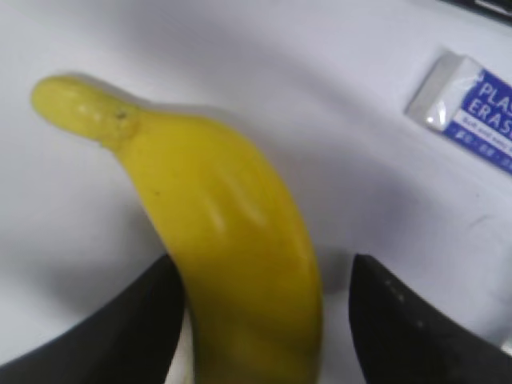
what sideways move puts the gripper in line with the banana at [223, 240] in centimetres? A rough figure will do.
1 to the left

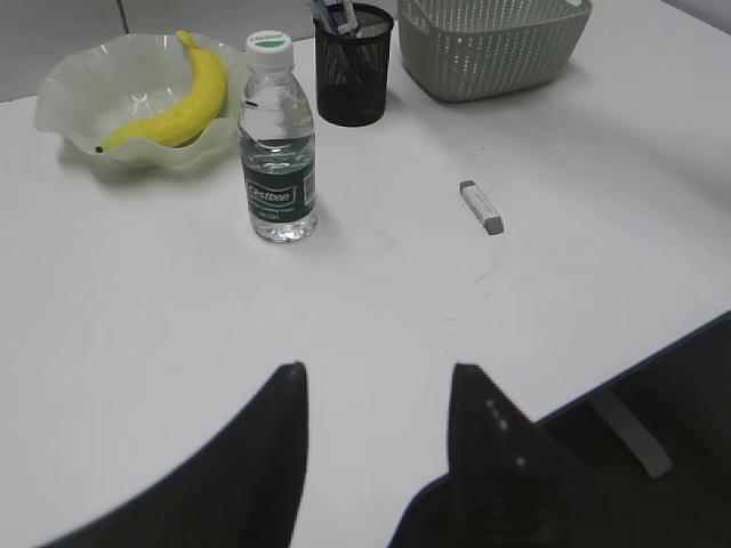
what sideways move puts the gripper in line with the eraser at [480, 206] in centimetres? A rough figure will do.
10 to the right

